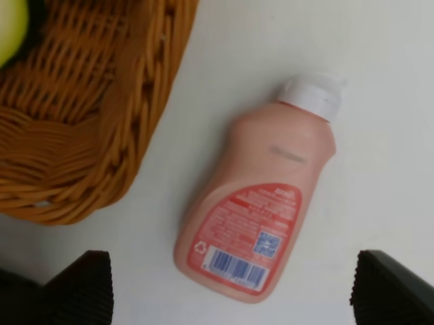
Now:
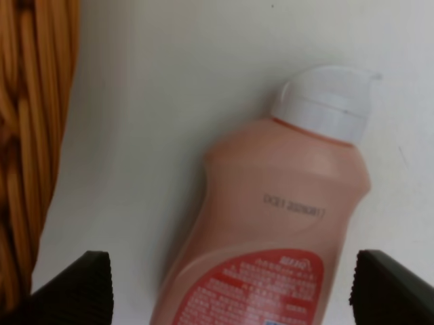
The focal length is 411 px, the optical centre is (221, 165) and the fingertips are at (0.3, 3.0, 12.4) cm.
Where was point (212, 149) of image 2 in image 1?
[238, 117]
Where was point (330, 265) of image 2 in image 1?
[306, 197]
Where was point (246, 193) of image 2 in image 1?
[259, 145]
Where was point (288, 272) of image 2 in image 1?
[279, 199]
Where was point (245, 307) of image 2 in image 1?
[248, 221]
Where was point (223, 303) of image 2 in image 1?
[234, 218]
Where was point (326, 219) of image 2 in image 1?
[307, 166]
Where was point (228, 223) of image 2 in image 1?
[244, 164]
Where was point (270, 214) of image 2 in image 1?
[273, 159]
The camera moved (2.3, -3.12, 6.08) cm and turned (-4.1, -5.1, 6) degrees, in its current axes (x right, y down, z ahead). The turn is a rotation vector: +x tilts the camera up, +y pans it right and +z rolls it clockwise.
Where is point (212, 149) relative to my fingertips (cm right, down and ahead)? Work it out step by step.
Same point in image 1: (238, 117)
Lens distortion: small
Corrected for the turn = (238, 117) rotated by (4.1, 5.1, -6) degrees = (268, 83)
Shift in y = 83 - 149 = -66 px
Pixels from centre = 83 - 165 = -82 px
Depth = (focal length * move down - pixels from centre * move ahead) / shift = (411 * (-3.12) - (-82) * 6.08) / (-66) = (-1282.32 - (-498.56)) / (-66) = -783.76 / (-66) = 11.9 cm
Right of the camera = (x - centre x) * depth / focal length = (212 - 221) * 11.9 / 411 = -0.3 cm
Down from the camera = (y - centre y) * depth / focal length = (149 - 165) * 11.9 / 411 = -0.5 cm
Offset = (right, down, depth) - fingertips = (-0.3, -0.5, 11.9) - (0.3, 3.0, 12.4) = (-0.6, -3.5, -0.5) cm
Would the fingertips close on that exact spot? no
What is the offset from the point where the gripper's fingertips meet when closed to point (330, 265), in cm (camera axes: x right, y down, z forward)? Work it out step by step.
Same point in image 1: (306, 197)
Lens distortion: small
Corrected for the turn = (306, 197) rotated by (4.1, 5.1, -6) degrees = (346, 157)
Shift in y = 157 - 265 = -108 px
Pixels from centre = 157 - 165 = -8 px
Depth = (focal length * move down - pixels from centre * move ahead) / shift = (411 * (-3.12) - (-8) * 6.08) / (-108) = (-1282.32 - (-48.64)) / (-108) = -1233.68 / (-108) = 11.4 cm
Right of the camera = (x - centre x) * depth / focal length = (330 - 221) * 11.4 / 411 = 3.0 cm
Down from the camera = (y - centre y) * depth / focal length = (265 - 165) * 11.4 / 411 = 2.8 cm
Offset = (right, down, depth) - fingertips = (3.0, 2.8, 11.4) - (0.3, 3.0, 12.4) = (2.7, -0.2, -1.0) cm
Would the fingertips close on that exact spot? maybe
